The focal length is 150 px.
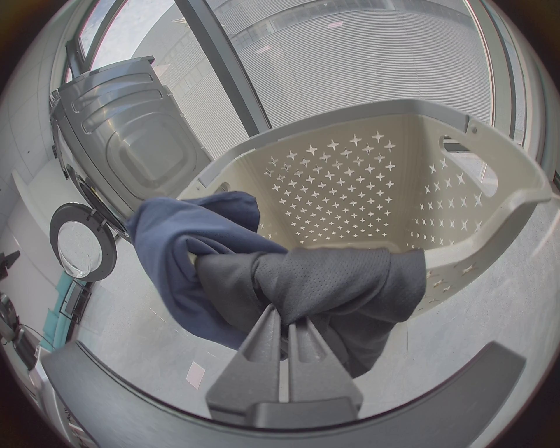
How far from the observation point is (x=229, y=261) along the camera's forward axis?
98 mm

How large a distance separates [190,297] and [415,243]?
1.265 ft

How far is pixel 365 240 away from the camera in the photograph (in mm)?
397

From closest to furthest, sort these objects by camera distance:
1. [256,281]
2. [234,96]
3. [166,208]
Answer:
[256,281] → [166,208] → [234,96]

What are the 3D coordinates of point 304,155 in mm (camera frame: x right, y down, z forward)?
(48, -130, 273)

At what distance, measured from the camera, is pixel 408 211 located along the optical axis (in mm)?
258

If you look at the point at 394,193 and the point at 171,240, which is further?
the point at 394,193

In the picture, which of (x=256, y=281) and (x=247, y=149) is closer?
(x=256, y=281)

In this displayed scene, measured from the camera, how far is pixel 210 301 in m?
0.116

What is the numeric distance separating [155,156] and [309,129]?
0.456 meters

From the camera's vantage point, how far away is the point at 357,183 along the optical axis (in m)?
0.284

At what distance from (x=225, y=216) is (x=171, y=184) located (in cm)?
34.7

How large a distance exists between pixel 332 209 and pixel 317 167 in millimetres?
114

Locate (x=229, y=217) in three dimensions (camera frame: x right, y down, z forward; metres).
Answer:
(-0.079, -0.010, 0.231)

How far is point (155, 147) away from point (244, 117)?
1.476 ft

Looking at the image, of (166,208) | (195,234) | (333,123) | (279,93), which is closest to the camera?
(195,234)

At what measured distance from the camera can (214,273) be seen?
9.7cm

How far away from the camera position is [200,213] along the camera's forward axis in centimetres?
14.9

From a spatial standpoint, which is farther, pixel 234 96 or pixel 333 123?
pixel 234 96

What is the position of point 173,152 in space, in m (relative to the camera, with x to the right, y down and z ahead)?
(-0.359, -0.238, 0.417)

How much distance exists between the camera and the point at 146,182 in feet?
1.125

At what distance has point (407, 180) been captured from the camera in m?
0.225

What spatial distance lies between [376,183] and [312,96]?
0.665 m
